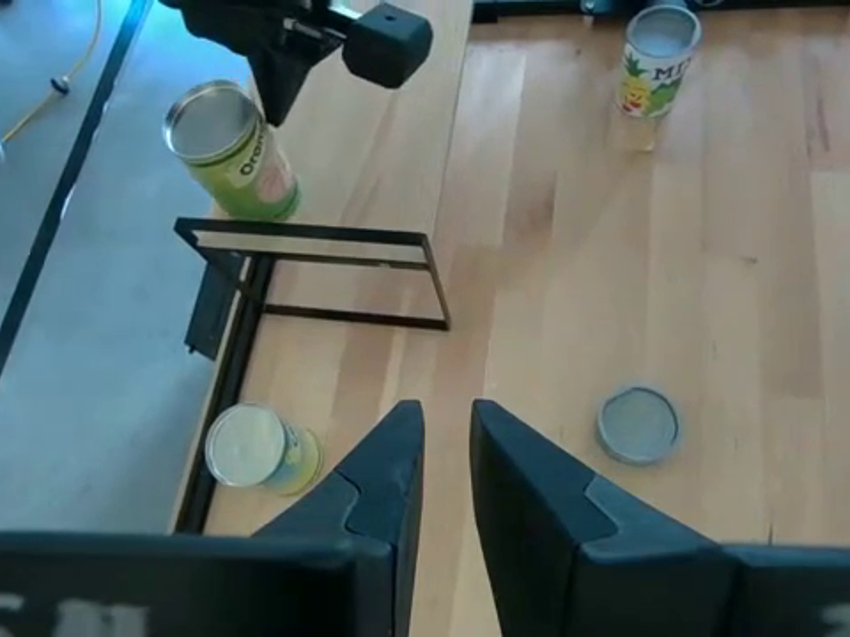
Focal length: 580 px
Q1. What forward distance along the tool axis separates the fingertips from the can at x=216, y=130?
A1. 0.323 metres.

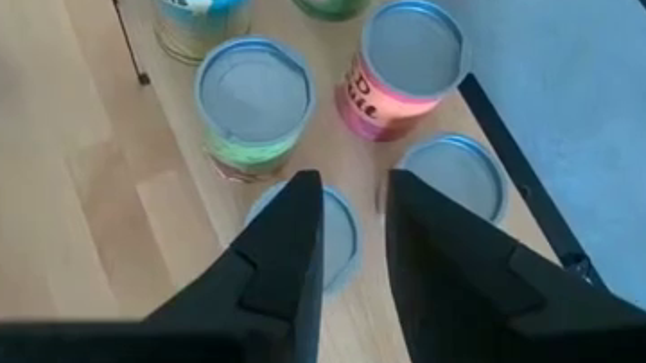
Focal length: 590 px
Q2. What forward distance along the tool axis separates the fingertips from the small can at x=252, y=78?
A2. 0.211 metres.

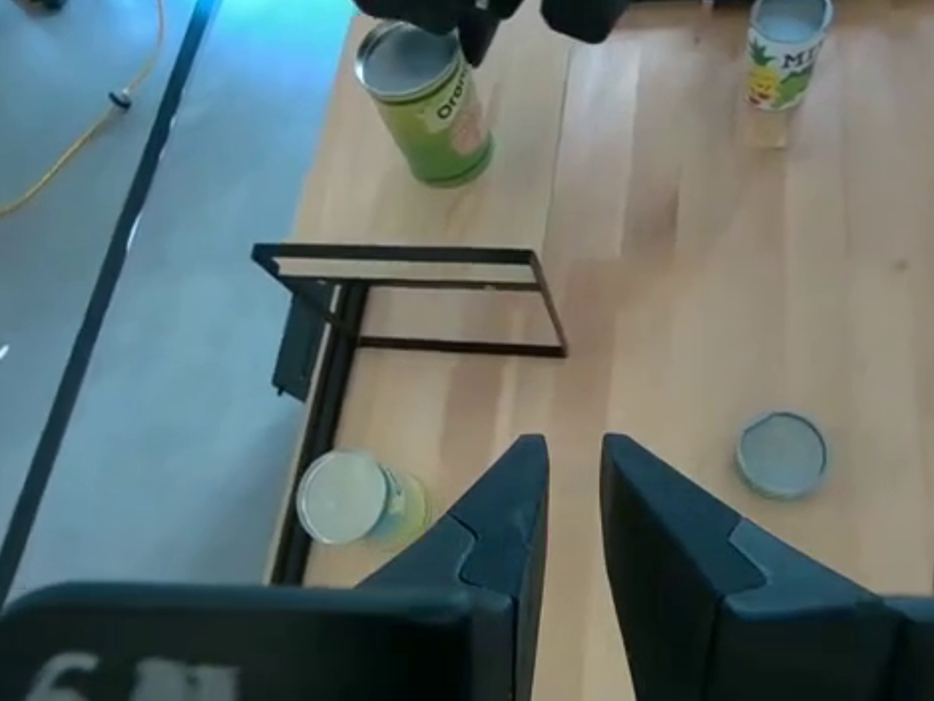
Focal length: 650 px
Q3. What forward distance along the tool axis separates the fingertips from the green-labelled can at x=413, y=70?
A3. 0.334 metres.

